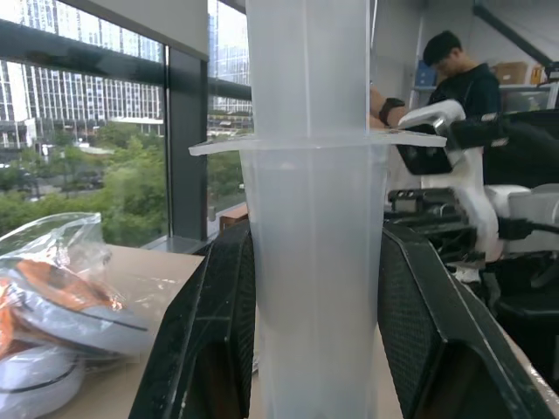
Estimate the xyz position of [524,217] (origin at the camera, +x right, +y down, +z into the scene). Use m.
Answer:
(0.180, 0.005, 0.249)

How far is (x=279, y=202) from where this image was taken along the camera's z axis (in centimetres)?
7.9

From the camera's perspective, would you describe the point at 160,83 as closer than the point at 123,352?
No

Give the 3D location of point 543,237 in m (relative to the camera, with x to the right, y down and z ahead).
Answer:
(0.198, 0.020, 0.255)

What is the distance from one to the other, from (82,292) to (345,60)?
14.06 inches

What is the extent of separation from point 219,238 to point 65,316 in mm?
309

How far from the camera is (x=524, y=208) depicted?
249 mm

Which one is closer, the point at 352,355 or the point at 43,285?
the point at 352,355

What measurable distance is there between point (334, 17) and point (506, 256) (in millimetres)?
241

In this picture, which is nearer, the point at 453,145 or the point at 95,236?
the point at 453,145

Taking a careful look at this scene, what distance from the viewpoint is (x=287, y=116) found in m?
0.077

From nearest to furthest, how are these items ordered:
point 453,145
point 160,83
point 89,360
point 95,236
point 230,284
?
point 230,284, point 453,145, point 89,360, point 95,236, point 160,83

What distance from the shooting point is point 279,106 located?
0.252 feet

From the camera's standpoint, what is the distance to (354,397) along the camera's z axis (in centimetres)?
9.1

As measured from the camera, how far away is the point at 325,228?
3.07 inches

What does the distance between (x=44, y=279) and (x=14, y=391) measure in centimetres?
11.8

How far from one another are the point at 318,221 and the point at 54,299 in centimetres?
35.2

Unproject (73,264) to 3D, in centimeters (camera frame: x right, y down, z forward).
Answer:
(-22.1, 5.7, 37.1)

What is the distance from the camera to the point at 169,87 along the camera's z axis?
1089 millimetres

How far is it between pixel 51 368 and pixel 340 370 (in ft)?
0.976

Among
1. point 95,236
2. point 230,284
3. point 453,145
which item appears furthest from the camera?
point 95,236

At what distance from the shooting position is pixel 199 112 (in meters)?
1.109

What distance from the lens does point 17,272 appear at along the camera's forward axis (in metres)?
0.367
